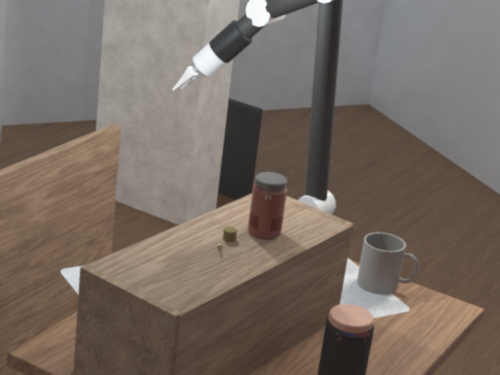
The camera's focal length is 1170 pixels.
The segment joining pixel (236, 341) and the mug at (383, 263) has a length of 0.5 meters.
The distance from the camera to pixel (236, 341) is 2.1 meters.
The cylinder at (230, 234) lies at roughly 2.1 meters from the camera.
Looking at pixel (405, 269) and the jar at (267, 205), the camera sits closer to the jar at (267, 205).
